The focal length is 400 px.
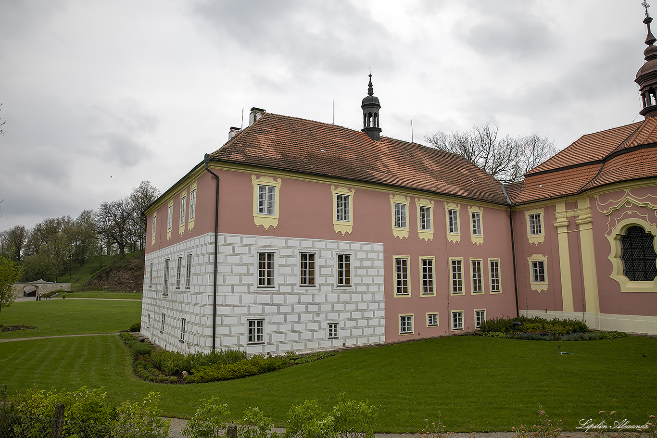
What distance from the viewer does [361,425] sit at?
575cm

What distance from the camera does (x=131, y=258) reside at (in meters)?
70.5

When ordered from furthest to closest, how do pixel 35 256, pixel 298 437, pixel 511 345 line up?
pixel 35 256 > pixel 511 345 > pixel 298 437

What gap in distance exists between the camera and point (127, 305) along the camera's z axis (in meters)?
47.3

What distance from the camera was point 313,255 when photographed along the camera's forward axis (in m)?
17.4

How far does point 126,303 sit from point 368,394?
47696 millimetres

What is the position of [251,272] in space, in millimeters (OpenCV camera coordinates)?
(-3004, 2096, 15727)

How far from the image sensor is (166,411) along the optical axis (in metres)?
9.49

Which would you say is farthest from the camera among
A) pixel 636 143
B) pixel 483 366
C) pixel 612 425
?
pixel 636 143

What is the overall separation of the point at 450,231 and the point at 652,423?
15.7 m

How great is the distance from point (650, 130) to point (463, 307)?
43.5ft

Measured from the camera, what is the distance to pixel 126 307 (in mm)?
44938

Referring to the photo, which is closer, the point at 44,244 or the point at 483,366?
the point at 483,366

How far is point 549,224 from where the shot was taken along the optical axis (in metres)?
23.4

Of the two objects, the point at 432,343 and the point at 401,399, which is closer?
the point at 401,399

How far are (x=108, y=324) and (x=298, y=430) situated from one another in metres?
31.4

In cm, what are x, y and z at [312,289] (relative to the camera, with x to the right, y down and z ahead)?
(-68, 298, 1702)

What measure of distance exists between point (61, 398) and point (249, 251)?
30.4 feet

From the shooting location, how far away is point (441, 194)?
22.0 m

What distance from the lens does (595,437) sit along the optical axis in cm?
588

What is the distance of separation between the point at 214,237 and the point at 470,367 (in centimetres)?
1011

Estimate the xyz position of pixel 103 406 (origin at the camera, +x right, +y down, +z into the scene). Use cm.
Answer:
(-370, 309, 665)

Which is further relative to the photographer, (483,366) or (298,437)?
(483,366)
